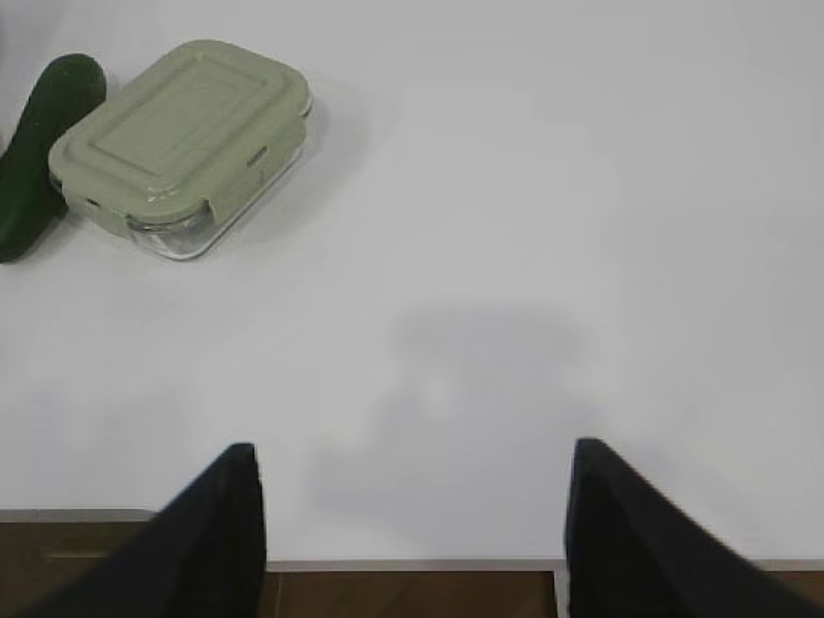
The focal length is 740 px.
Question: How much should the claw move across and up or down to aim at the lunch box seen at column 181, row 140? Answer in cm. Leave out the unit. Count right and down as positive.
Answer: -12.1, -0.1

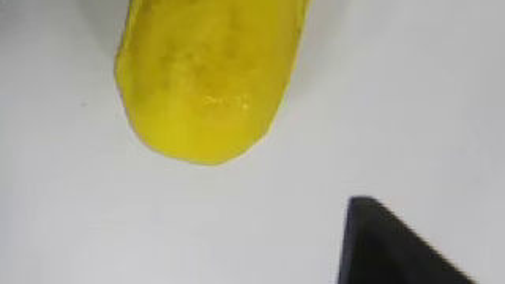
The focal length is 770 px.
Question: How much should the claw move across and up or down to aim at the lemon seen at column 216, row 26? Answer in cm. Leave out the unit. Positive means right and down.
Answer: +1.6, -0.7

